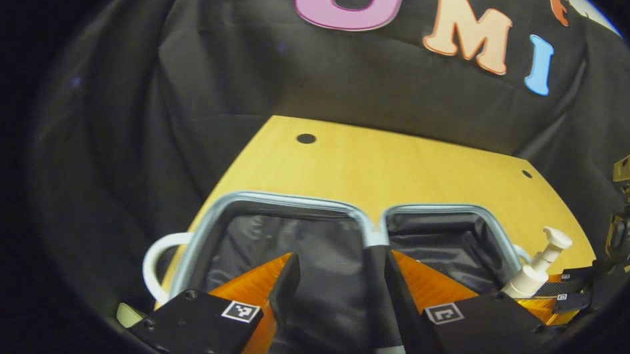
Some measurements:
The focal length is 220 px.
1. the wooden table at (x=401, y=164) vs the open suitcase at (x=347, y=217), which is further away
Looks like the wooden table.
2. In this image, which is closer: the spot at (x=306, y=101) or the spot at (x=395, y=170)?
The spot at (x=395, y=170) is closest.
3. The spot at (x=224, y=91) — depth? Roughly is fine.
Maybe 60 cm.
4. Give me the depth of the spot at (x=483, y=134). Roughly is fine.
That's 60 cm.
5. Tell me the distance from the camera to the spot at (x=489, y=133). Roughly is fine.
Looks like 59 cm.
